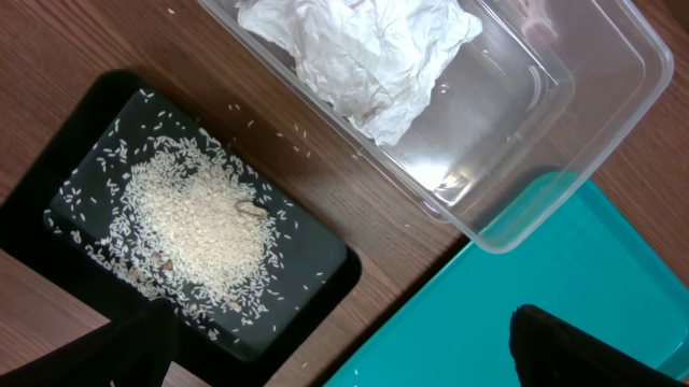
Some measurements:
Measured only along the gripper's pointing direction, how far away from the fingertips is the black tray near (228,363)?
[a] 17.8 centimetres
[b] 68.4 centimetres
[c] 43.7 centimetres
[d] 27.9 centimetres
[a] 17.8 centimetres

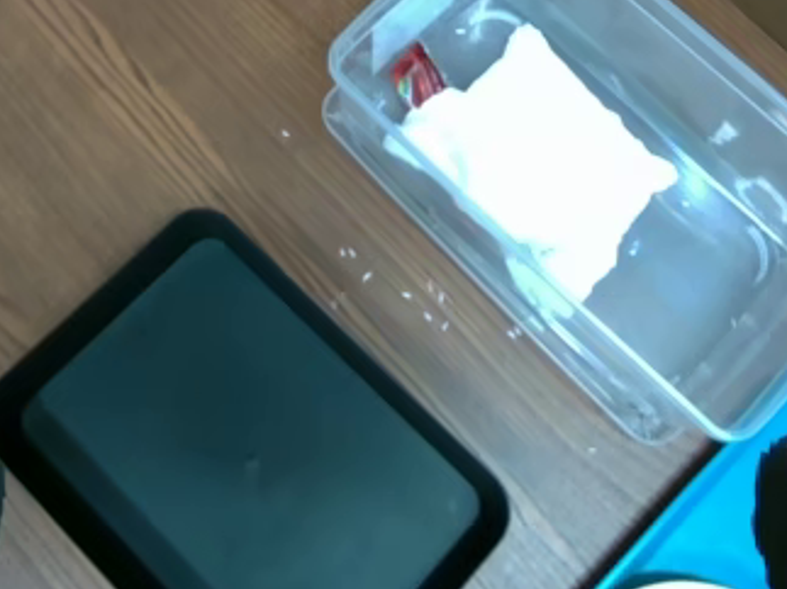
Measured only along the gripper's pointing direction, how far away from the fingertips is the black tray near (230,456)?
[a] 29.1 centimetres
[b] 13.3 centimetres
[a] 29.1 centimetres

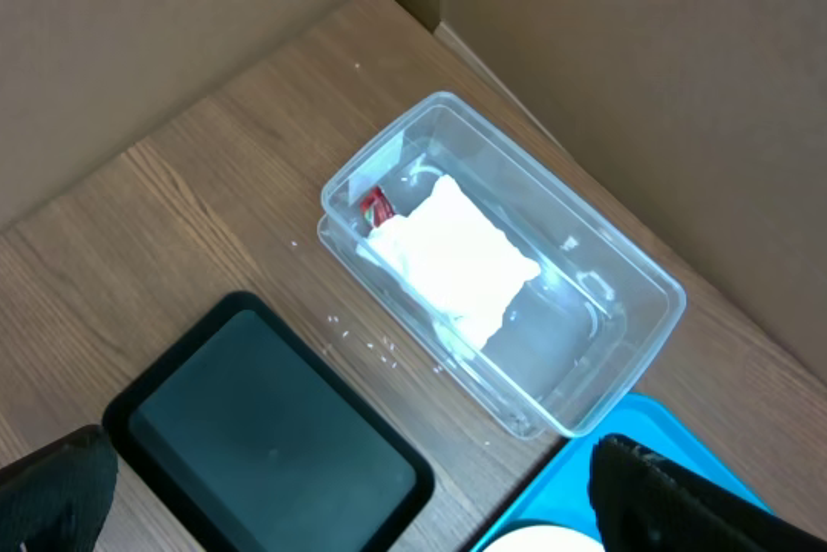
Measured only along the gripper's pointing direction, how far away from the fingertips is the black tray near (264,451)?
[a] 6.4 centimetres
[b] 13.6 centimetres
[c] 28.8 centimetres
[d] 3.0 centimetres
[c] 28.8 centimetres

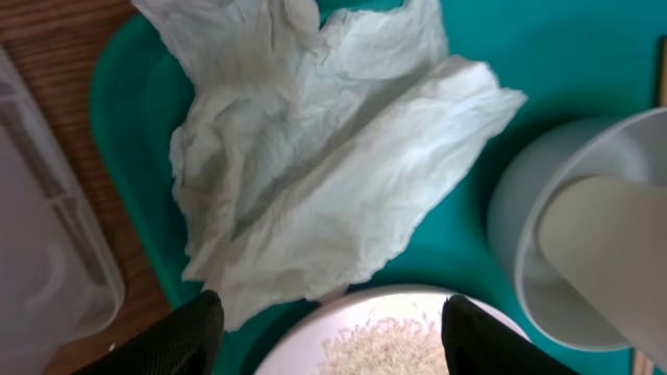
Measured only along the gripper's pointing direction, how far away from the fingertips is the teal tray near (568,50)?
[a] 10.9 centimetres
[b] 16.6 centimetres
[a] 10.9 centimetres

